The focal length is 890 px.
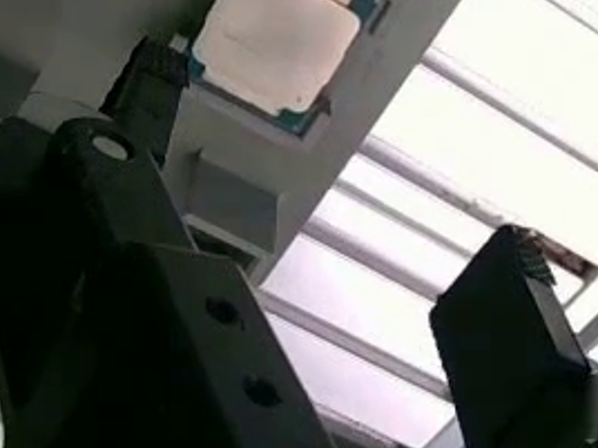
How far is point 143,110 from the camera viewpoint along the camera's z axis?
12.9 centimetres

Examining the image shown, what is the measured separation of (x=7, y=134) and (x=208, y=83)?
179 mm

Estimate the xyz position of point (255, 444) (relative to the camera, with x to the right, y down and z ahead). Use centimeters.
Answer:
(-0.4, 1.8, 7.2)

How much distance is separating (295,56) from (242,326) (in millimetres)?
203

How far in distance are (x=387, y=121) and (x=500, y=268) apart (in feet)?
0.560

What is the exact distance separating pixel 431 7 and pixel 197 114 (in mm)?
86

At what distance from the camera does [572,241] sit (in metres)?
0.341

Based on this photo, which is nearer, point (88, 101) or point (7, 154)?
point (7, 154)

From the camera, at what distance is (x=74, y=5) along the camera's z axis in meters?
0.286

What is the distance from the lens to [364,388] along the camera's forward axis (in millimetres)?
381

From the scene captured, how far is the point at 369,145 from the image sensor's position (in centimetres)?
31.9

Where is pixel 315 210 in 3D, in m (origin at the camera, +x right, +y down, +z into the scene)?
(0.006, -0.005, 0.333)

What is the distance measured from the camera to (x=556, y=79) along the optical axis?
0.305 meters

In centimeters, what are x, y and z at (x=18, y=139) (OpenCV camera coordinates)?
(-3.6, -1.1, 11.2)

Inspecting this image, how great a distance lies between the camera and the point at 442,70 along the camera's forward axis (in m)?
0.303

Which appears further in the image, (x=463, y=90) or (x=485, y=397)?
(x=463, y=90)

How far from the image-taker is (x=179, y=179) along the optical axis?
317 millimetres

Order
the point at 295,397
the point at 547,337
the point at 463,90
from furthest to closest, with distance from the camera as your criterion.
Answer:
the point at 463,90 → the point at 547,337 → the point at 295,397

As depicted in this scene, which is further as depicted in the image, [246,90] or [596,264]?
[596,264]

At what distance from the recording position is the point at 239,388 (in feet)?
0.253

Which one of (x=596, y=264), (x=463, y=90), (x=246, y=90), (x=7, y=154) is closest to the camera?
(x=7, y=154)

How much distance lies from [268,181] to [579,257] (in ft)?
0.412

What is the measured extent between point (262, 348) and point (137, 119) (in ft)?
0.178
